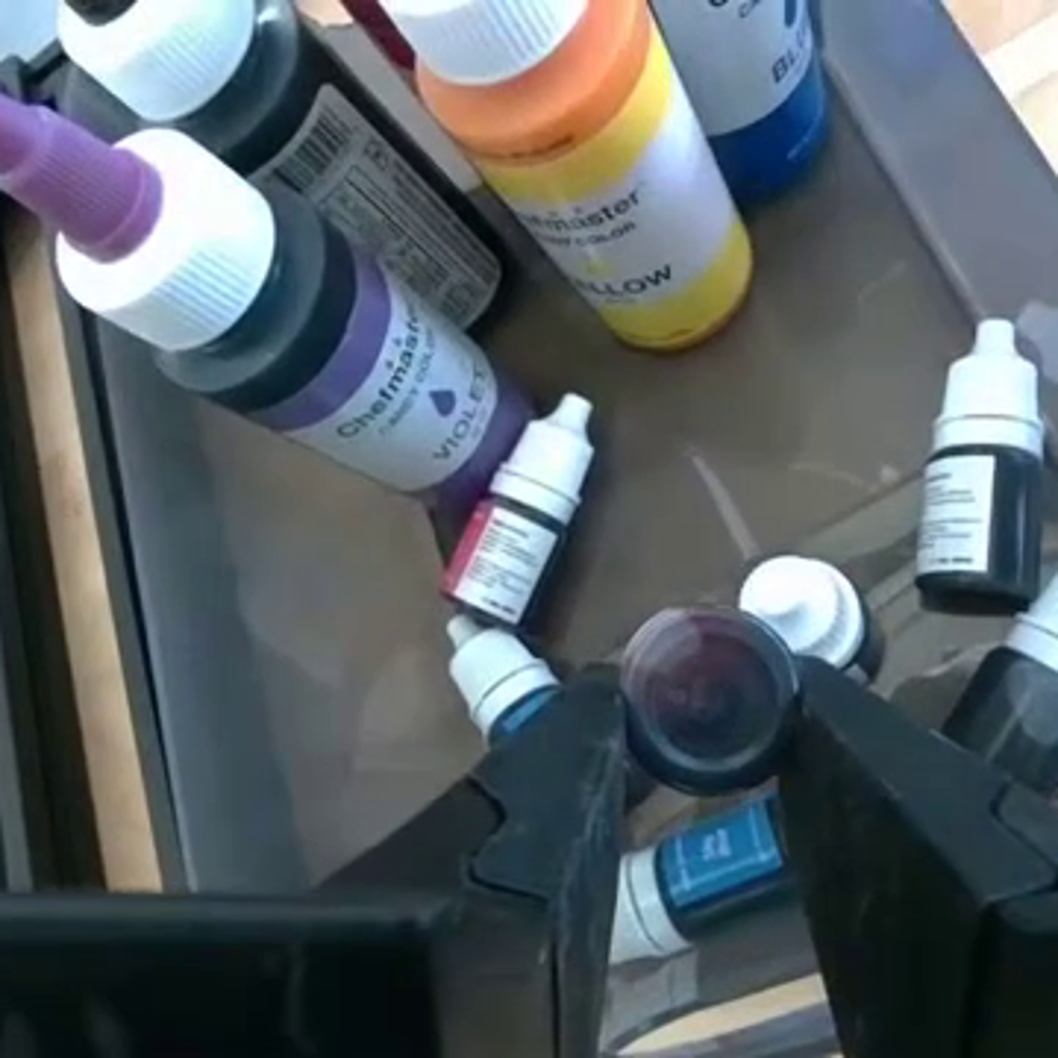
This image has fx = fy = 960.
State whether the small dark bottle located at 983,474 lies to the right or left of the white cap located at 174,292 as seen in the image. right
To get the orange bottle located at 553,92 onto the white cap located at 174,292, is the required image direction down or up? down
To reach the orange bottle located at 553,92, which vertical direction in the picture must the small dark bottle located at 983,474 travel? up
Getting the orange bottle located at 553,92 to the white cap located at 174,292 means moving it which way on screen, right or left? left
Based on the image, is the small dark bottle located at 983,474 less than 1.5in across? yes
